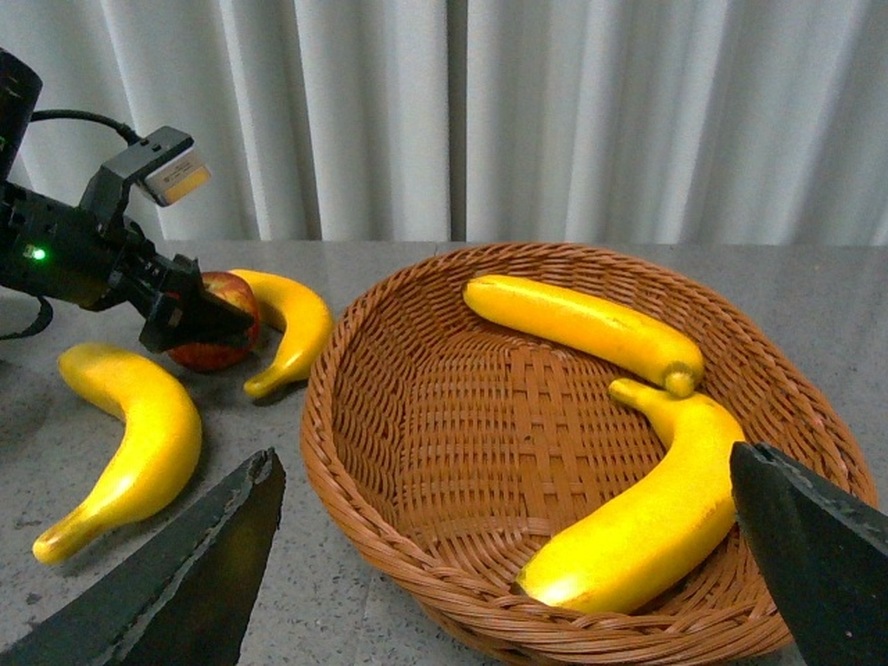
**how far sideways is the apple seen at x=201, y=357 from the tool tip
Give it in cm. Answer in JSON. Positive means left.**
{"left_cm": 17.9}

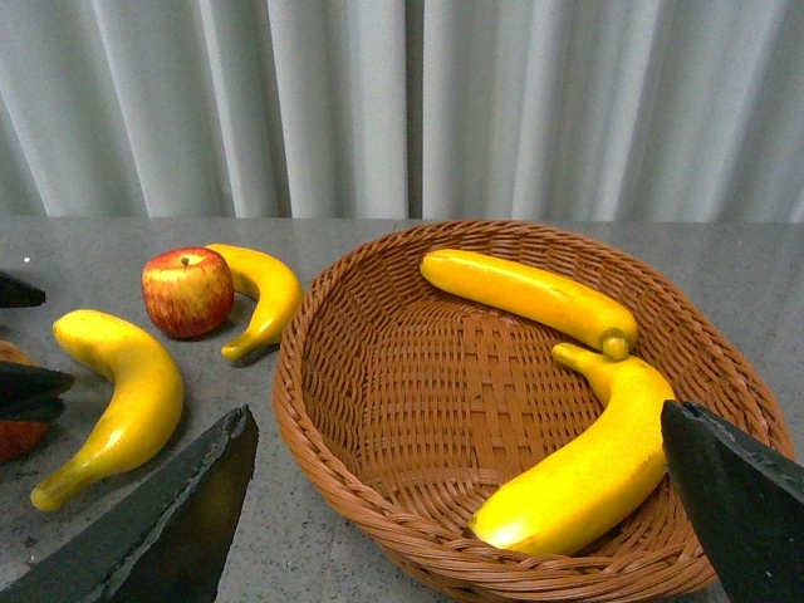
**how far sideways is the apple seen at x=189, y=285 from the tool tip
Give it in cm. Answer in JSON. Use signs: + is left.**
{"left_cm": 17.1}

